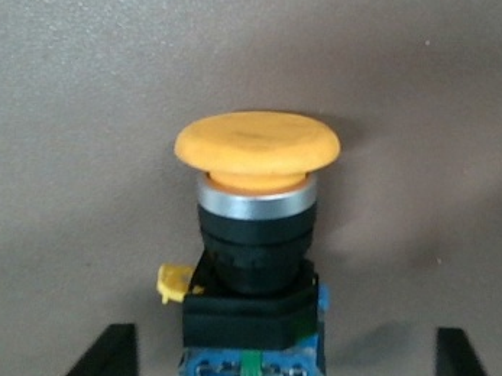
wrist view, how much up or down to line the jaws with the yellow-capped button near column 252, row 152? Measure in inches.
2.4 inches up

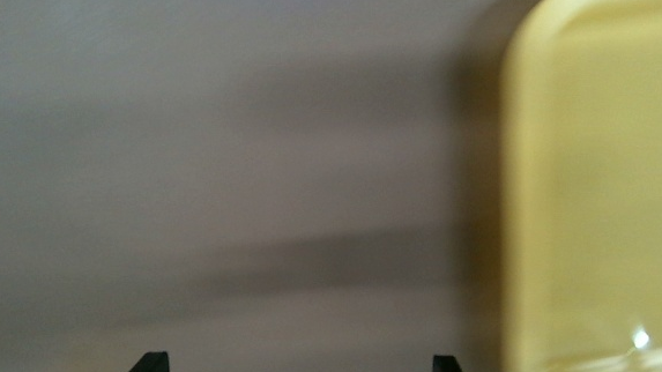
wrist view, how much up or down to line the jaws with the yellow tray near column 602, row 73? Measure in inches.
4.6 inches up

